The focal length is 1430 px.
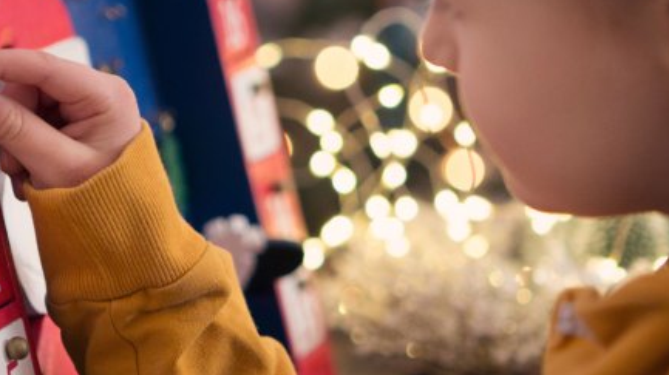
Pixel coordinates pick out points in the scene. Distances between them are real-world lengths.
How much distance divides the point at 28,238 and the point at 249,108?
34 centimetres

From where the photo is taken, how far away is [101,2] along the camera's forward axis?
39.6 inches

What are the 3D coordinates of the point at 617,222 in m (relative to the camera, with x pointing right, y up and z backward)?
(0.27, -0.03, -1.41)

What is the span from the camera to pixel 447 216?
144cm

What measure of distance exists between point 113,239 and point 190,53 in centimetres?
38

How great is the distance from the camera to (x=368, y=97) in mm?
1865

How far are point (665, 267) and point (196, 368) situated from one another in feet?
0.83

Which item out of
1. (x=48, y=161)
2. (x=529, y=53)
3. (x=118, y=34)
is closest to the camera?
(x=529, y=53)

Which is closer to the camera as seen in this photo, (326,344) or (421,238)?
(326,344)

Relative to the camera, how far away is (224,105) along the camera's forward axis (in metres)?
1.08

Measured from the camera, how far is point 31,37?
0.86 m

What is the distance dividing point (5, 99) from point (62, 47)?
0.21 metres

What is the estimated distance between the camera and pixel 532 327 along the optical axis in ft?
4.10

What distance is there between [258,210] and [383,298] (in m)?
0.30

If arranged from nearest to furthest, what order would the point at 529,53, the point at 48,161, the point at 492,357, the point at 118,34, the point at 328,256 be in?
the point at 529,53 → the point at 48,161 → the point at 118,34 → the point at 492,357 → the point at 328,256

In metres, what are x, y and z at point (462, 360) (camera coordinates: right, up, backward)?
(0.11, -0.15, -1.27)

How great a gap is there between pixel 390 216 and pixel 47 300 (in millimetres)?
832

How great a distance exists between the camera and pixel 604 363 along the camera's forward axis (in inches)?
23.7

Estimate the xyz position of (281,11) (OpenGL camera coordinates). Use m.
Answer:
(-0.07, 0.23, -1.88)

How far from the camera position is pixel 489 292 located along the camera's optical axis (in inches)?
50.5

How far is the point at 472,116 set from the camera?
641 millimetres

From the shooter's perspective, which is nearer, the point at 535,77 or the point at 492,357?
the point at 535,77

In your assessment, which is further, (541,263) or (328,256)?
(328,256)
